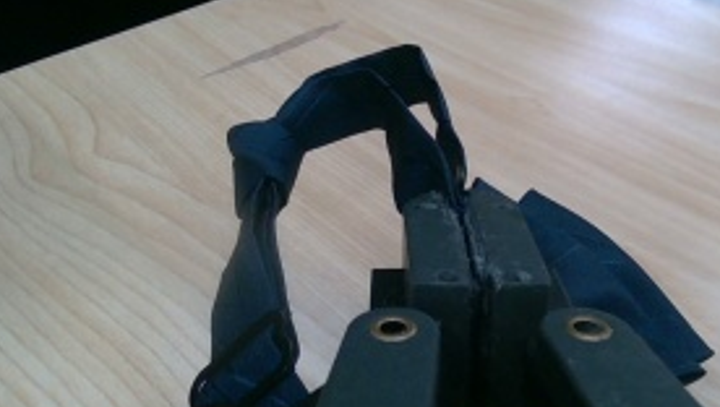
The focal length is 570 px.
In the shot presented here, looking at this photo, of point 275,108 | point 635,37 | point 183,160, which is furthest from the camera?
point 635,37

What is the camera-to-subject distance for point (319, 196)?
8.88 inches

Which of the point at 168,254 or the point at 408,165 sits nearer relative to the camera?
the point at 408,165

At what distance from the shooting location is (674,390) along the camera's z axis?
0.06 metres

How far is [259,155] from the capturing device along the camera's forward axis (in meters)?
0.13

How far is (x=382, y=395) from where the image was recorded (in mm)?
60

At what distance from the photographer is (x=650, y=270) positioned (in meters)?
0.19

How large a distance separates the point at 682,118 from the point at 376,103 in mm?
191

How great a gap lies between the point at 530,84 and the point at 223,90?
0.502 feet

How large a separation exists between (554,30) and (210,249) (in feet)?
0.78

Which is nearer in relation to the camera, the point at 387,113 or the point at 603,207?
the point at 387,113

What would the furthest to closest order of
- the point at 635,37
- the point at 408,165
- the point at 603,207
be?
the point at 635,37 → the point at 603,207 → the point at 408,165

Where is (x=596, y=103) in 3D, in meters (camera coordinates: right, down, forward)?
(0.117, -0.050, 0.271)

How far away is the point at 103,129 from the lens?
0.26 metres

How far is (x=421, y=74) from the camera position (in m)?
0.14

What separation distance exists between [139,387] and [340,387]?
12.9cm

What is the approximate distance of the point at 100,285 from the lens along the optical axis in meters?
0.20

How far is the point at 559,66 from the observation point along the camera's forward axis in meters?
0.29

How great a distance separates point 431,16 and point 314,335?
228 millimetres

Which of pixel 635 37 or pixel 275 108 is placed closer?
pixel 275 108

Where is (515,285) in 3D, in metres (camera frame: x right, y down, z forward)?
(0.022, 0.011, 0.077)

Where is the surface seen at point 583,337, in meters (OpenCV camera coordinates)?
(0.028, 0.017, 0.068)

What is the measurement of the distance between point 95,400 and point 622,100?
0.25 metres
